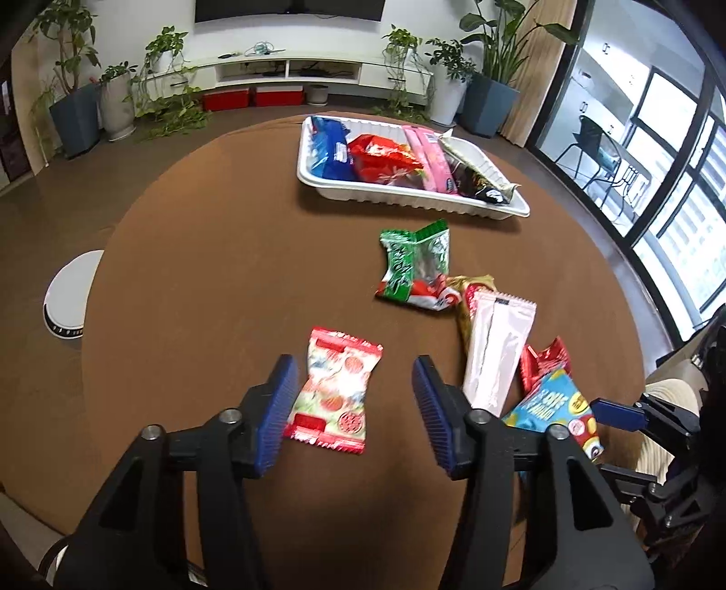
Question: Given point (442, 228) and the round brown table located at (204, 272), return the one closer to the camera. Answer in a sentence.
Answer: The round brown table located at (204, 272) sits closer.

Question: Report the depth value at the green packet located at (415, 261). I need it in m. No need to be exact. Tell me briefly.
Answer: Approximately 0.23 m.

Question: From the camera, how far is point (412, 98)? I need it in m. No need to be exact. Answer in a sentence.
Answer: It's roughly 2.01 m from the lens.

Question: How far away does point (305, 58) sit from the point where this was shot? I need it in m. No need to be exact. Tell me briefly.
Answer: Looks like 1.51 m.

Question: Could you estimate how far point (523, 259) is from the camera? I need it in m. No need to be exact. Answer in a sentence.
Answer: The camera is 0.29 m from point (523, 259).

Question: Is it the case that point (538, 94) is closer to the camera than point (224, 369)?
Answer: no

Question: how far away is the green packet located at (415, 261) from point (538, 94)
I need it in m. No need to be exact. Tell me briefly.
Answer: approx 3.00 m

